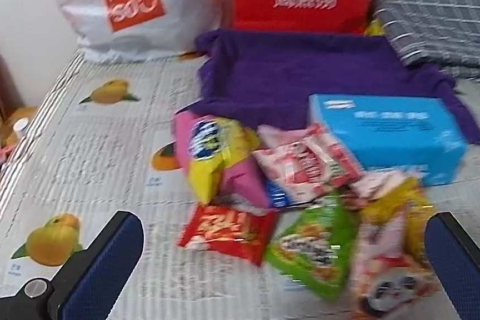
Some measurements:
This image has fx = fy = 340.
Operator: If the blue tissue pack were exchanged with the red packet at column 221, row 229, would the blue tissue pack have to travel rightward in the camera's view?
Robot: No
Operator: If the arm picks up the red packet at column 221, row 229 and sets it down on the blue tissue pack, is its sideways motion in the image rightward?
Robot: Yes
